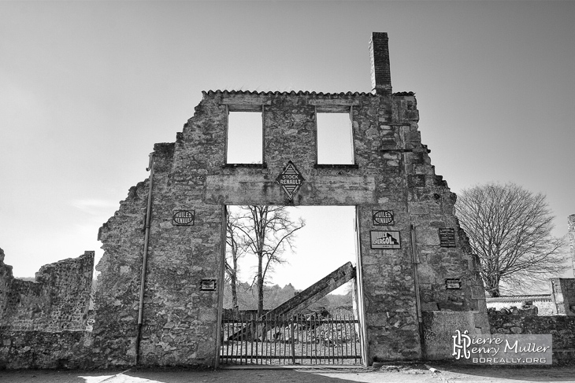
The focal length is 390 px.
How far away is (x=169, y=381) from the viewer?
7.91 m

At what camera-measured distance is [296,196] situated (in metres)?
10.0

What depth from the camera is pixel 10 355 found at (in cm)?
884

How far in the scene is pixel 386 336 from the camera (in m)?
9.31

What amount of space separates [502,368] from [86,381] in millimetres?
8992

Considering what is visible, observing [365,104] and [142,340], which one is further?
[365,104]

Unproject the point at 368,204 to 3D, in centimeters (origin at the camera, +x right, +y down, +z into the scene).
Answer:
(207, 34, 1012)

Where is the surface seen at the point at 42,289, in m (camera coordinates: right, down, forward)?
(-10.55, 4.21, 17.03)

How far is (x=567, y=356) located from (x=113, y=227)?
1125cm

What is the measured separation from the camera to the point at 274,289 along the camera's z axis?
136 feet

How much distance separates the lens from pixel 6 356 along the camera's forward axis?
348 inches

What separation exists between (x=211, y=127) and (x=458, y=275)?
24.0ft

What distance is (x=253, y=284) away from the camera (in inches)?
977

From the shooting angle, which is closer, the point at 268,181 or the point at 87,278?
the point at 268,181

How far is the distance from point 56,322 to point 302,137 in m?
15.3

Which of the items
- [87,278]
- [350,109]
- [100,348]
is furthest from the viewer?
[87,278]

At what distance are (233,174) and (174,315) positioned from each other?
3.71 m

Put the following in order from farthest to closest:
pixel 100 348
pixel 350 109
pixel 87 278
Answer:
1. pixel 87 278
2. pixel 350 109
3. pixel 100 348

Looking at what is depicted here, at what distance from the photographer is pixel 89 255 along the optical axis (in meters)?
19.9

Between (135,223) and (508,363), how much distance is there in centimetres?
948

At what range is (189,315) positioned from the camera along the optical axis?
30.5 ft

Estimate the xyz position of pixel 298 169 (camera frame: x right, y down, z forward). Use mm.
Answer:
(295, -570, 10203)

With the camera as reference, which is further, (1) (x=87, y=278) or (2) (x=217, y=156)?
(1) (x=87, y=278)
